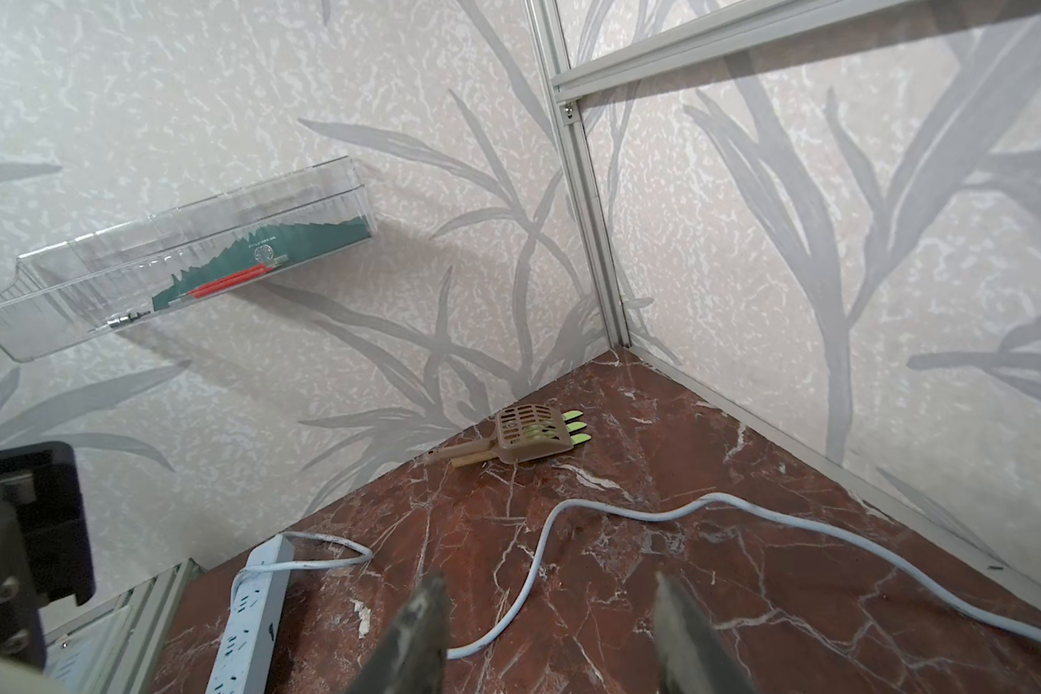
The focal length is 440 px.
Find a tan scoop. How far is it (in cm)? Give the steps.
Pixel: (531, 428)
Edges: (425, 455), (571, 421)
Apparent size = √((571 − 425)² + (455 − 421)²) = 150 px
True size ≈ 20.1 cm
Depth = focal length × true size ÷ apparent size = 440 × 20.1 ÷ 150 = 59.0 cm
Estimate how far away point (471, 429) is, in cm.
68.8
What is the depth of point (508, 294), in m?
0.71
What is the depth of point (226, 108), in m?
0.50
